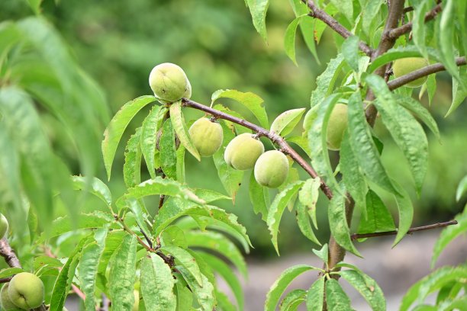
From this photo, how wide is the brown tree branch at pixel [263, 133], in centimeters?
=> 0.8 cm
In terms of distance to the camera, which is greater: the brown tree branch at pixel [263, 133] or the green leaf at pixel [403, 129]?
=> the brown tree branch
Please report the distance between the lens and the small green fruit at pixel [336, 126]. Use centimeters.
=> 106.8 cm
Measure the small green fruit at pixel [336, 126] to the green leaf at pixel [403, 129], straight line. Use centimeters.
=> 10.8 cm
